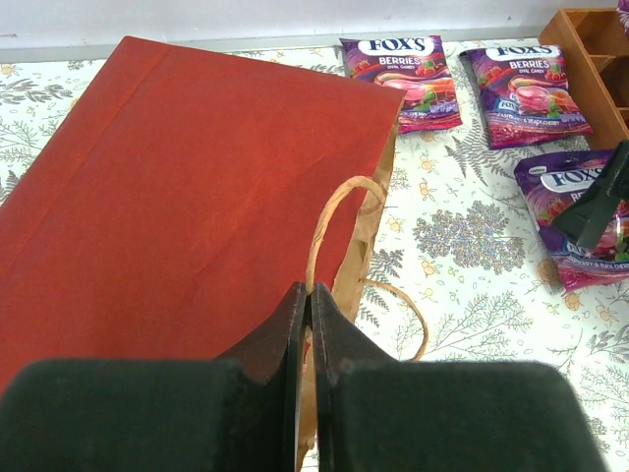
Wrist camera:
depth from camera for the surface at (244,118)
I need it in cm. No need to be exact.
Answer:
Maybe 23 cm.
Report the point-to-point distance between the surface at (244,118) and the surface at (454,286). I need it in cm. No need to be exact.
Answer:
I get 29 cm.
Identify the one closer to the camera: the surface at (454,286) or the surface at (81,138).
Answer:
The surface at (81,138) is nearer the lens.
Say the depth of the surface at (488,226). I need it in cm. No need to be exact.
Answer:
Roughly 44 cm.
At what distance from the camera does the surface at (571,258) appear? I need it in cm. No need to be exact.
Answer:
42 cm, roughly.
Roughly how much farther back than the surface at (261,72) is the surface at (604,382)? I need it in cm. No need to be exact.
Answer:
Approximately 14 cm.
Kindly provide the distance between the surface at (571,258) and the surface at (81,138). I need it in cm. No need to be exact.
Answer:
Somewhere around 47 cm.
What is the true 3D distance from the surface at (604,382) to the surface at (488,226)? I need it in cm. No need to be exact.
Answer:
Close to 20 cm.
